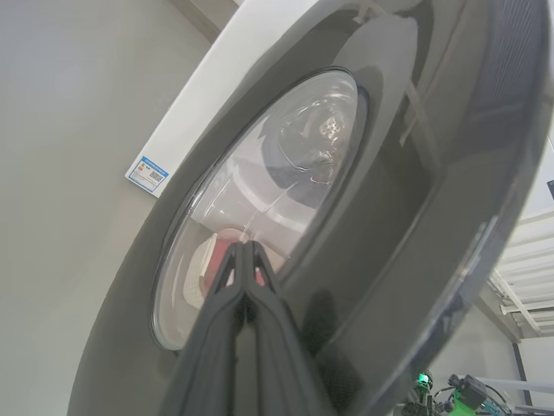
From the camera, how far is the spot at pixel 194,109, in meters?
0.463 meters.
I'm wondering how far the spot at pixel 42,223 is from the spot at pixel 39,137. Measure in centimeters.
22.1 centimeters.
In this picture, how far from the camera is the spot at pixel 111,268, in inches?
24.5 inches.
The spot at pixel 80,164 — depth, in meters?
0.654 meters.
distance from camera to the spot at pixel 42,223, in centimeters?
55.2 centimeters.
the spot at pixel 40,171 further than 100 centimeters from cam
Nope.
